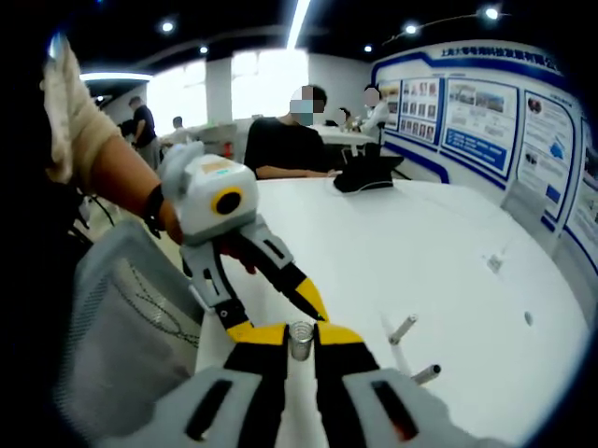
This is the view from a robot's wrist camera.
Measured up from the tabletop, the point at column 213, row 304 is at 10.5cm.
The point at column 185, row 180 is 18.9cm above the tabletop.
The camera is 23.2cm above the tabletop.
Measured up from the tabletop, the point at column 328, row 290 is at 0.0cm.
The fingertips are 11.0cm off the tabletop.
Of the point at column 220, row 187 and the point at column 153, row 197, the point at column 153, row 197 is lower.
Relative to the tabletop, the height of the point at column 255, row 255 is 10.4cm.
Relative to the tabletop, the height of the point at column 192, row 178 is 19.1cm.
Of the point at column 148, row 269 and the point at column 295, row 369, the point at column 148, row 269 is higher.
